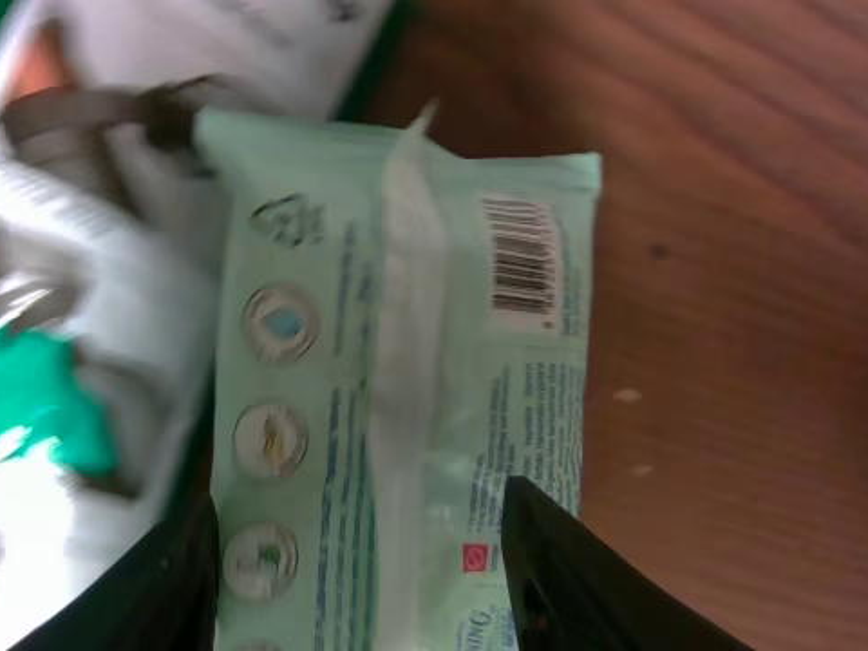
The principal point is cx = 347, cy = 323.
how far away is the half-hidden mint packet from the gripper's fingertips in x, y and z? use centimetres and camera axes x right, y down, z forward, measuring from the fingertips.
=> (1.0, -3.8, 0.0)
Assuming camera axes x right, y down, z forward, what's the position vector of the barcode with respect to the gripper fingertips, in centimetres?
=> (3.2, -5.2, 1.1)
